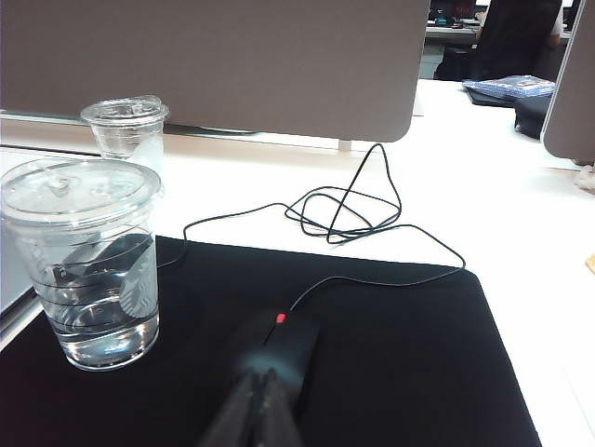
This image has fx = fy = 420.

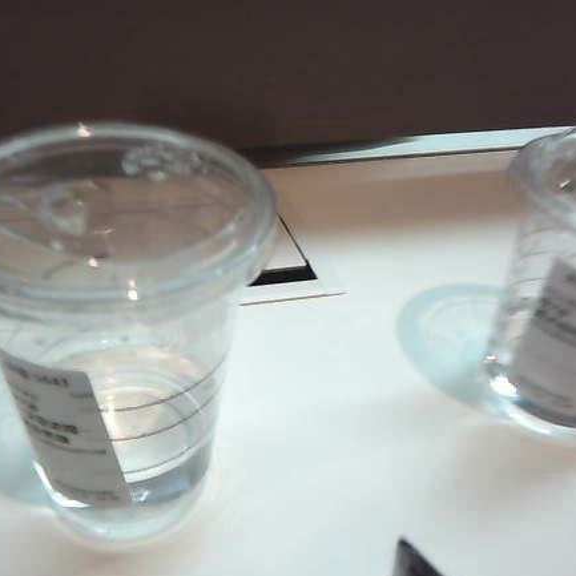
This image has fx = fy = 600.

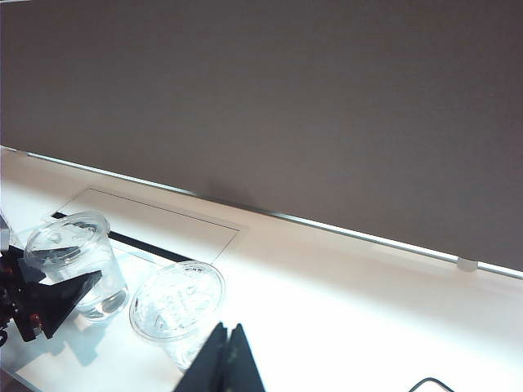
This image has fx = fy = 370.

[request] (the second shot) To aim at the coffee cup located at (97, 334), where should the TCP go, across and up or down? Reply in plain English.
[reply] Go 1.9 centimeters left and 0.7 centimeters up.
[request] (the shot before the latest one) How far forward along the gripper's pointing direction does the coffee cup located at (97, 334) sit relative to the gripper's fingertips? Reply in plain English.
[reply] 6.0 centimeters more.
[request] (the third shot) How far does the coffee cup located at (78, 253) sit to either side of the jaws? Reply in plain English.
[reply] About 21.9 centimeters left.
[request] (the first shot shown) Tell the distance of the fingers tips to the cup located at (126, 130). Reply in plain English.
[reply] Looks like 43.6 centimeters.
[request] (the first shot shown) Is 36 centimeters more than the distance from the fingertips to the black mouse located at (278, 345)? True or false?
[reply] true
